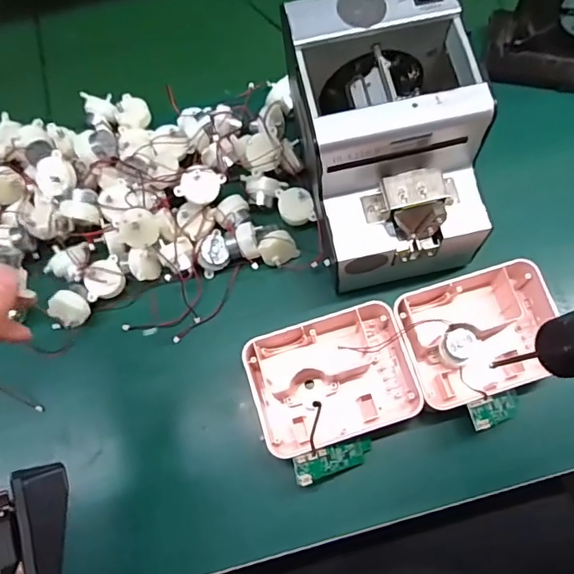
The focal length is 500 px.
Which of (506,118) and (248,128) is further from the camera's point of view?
(506,118)

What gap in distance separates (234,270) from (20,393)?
20.8 centimetres

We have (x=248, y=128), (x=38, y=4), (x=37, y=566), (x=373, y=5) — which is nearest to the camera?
(x=37, y=566)

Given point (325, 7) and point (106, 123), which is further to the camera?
point (106, 123)

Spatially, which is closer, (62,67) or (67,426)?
(67,426)

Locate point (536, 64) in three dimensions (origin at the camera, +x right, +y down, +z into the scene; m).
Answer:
(0.250, -0.220, 0.496)

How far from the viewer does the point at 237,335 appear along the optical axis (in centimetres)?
46.9

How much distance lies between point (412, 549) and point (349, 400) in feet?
0.571

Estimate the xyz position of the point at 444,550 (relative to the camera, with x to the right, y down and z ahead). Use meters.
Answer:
(0.155, 0.258, 0.456)

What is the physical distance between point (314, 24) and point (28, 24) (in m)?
0.405

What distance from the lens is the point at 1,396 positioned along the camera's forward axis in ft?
1.415

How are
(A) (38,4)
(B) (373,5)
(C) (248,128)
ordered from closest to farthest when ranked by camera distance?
(B) (373,5), (C) (248,128), (A) (38,4)

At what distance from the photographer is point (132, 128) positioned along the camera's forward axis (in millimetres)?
502

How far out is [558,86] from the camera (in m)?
0.506

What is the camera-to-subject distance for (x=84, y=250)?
0.463 metres

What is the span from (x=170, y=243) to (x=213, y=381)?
13.2cm

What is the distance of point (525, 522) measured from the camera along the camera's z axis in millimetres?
471

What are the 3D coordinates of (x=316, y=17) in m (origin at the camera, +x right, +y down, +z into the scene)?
(0.023, -0.188, 0.368)

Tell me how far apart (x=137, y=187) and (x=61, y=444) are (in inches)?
9.07

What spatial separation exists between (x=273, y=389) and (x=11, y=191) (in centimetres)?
29.8

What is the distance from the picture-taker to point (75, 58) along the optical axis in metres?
0.659

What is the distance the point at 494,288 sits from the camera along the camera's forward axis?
0.431m

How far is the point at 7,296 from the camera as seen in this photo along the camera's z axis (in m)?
0.295
